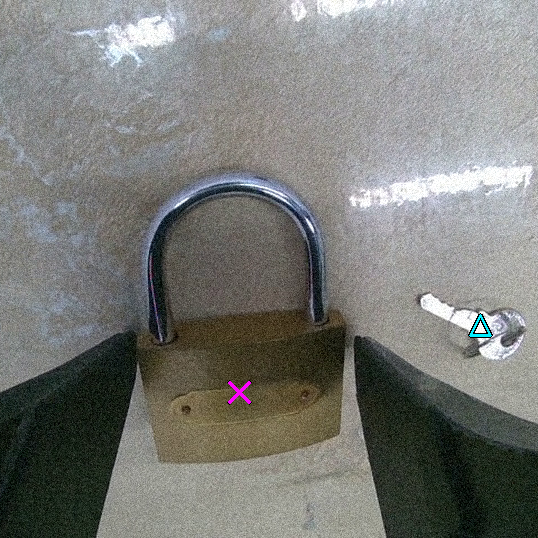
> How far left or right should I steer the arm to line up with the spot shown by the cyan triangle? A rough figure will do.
About 8 cm right, I think.
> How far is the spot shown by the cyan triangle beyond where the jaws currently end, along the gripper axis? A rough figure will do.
Roughly 1 cm.
